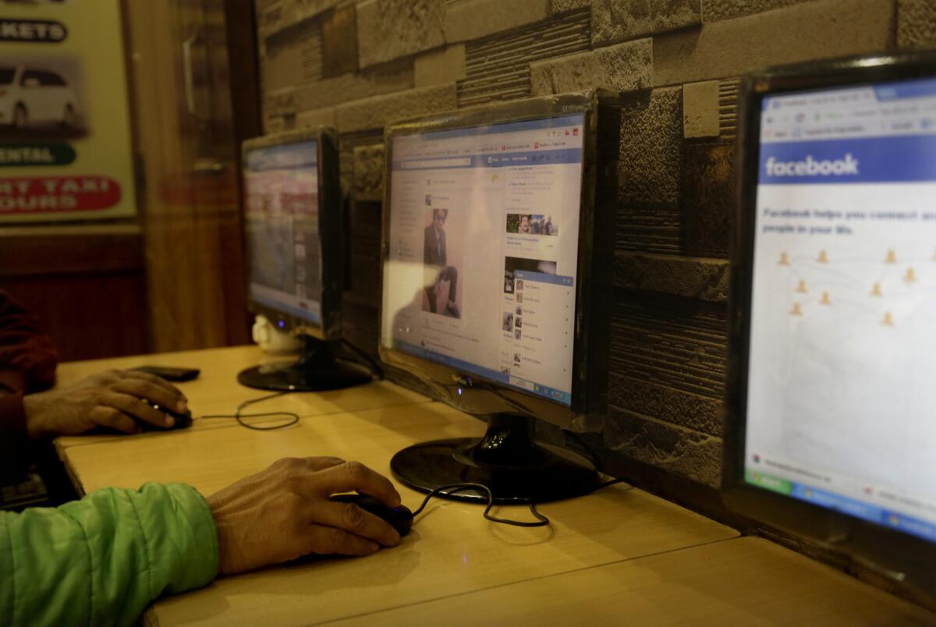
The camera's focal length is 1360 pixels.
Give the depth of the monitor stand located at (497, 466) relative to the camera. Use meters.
1.269
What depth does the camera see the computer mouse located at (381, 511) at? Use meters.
1.133
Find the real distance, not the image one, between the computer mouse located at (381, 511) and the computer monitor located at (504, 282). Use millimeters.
236
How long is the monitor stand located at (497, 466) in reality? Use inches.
7.6
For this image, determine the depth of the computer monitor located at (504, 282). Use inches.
48.1
